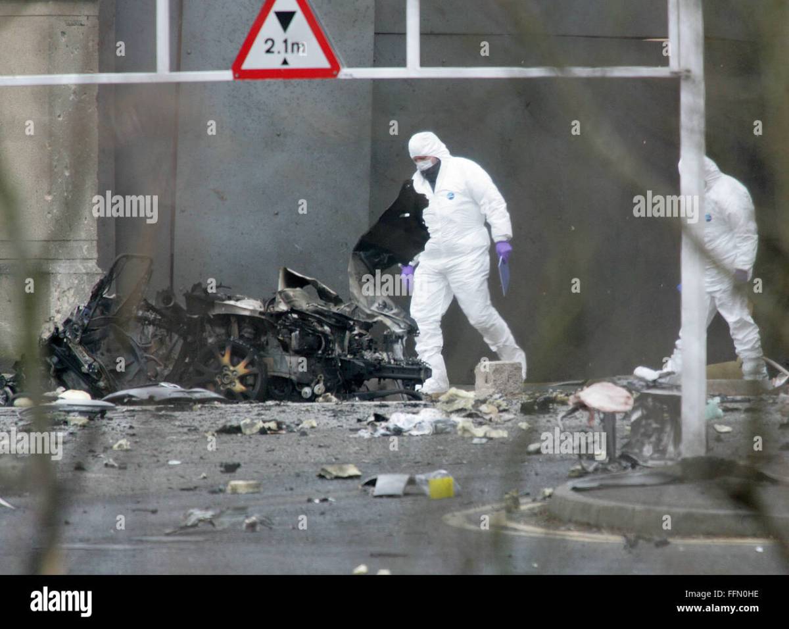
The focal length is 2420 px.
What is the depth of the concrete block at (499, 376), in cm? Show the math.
Edges: (474, 378), (523, 378)
Real span ≈ 39.5 cm
Apparent span = 523 - 474 = 49 px
Depth = focal length · real span / apparent span = 2420 · 39.5 / 49 = 1950.8 cm
